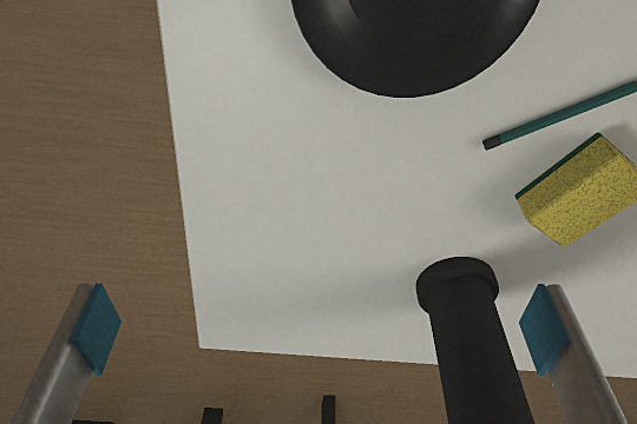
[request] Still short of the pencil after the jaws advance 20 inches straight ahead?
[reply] no
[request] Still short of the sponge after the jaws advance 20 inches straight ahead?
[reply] no
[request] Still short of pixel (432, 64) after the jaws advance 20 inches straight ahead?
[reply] no
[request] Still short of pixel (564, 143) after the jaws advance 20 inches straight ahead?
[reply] no
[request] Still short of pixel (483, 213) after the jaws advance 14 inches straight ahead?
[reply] no
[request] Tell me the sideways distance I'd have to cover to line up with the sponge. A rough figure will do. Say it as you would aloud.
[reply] right nine inches
